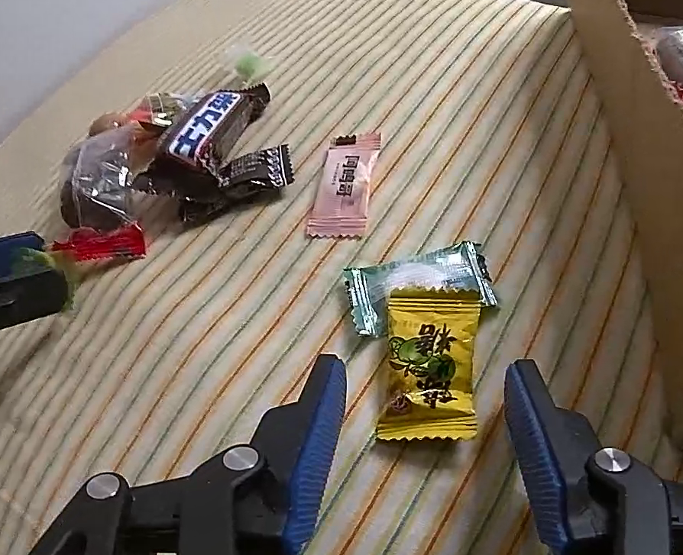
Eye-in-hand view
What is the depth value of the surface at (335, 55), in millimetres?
236mm
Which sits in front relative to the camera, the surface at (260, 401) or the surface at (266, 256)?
The surface at (260, 401)
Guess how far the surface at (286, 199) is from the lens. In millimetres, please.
183mm
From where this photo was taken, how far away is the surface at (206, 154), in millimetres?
185mm
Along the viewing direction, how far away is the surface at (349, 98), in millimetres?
211mm
